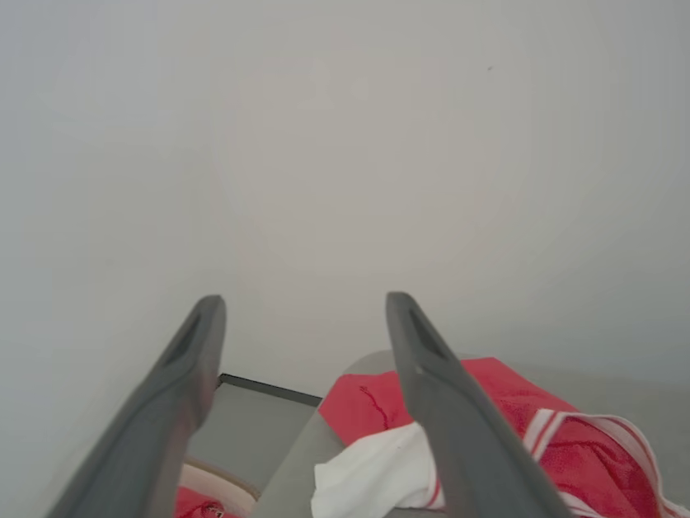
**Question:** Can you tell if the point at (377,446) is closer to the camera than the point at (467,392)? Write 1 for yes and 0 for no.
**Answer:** 0

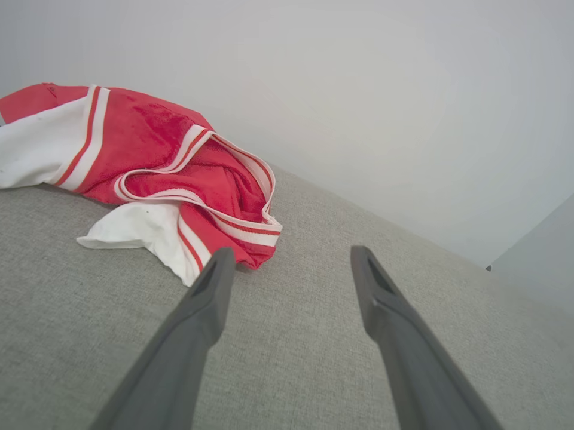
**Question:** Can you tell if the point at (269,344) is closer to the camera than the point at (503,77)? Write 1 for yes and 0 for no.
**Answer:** 1

